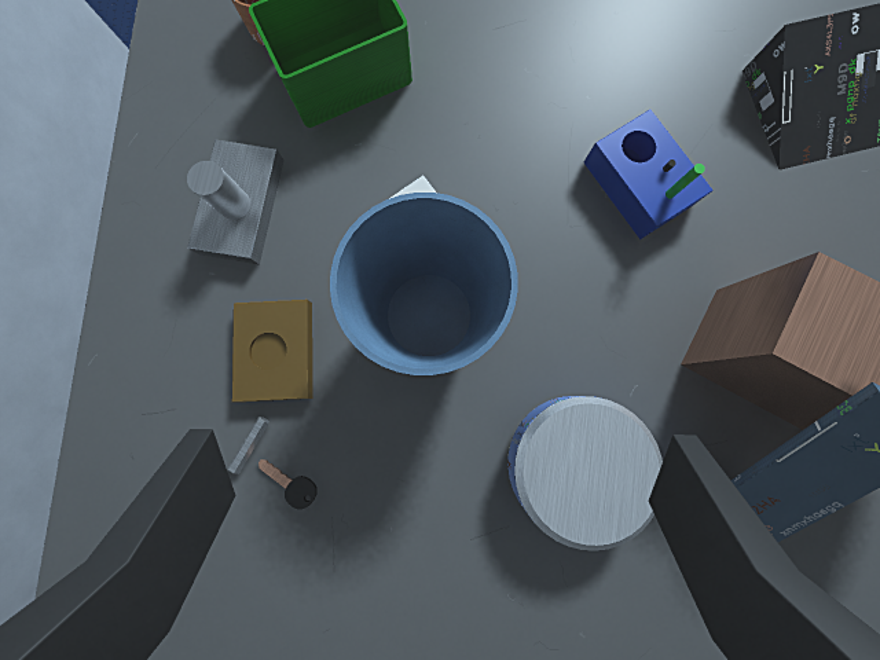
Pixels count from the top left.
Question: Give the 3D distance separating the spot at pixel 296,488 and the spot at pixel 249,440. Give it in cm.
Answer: 4.2

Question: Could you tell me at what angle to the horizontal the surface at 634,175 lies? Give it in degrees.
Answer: 0

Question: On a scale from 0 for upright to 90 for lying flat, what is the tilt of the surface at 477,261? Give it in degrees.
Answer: 8

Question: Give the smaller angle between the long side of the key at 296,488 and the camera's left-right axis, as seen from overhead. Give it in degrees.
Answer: 36

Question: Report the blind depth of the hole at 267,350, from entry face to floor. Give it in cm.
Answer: 0.3

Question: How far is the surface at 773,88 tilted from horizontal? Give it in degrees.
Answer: 90

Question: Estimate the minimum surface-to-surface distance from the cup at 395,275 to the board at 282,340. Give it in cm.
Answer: 4.6

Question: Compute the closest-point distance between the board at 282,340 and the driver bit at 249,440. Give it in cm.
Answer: 1.0

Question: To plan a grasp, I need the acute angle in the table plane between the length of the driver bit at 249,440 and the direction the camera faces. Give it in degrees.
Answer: 29

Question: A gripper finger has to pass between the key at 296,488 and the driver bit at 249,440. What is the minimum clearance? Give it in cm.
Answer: 0.7

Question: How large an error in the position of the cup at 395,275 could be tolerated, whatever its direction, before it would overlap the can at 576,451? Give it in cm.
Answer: 5.5

